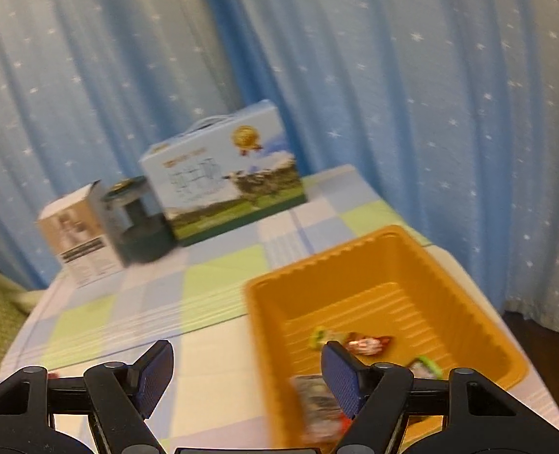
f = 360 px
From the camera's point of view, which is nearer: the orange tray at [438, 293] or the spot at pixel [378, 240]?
The orange tray at [438, 293].
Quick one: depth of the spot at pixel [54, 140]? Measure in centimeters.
98.1 centimeters.
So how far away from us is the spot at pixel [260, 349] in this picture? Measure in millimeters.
353 millimeters.
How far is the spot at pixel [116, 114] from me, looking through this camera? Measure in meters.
0.908 meters.
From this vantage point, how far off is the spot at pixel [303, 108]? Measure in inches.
32.5 inches.
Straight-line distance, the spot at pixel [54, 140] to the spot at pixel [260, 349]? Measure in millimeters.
1008 millimeters.
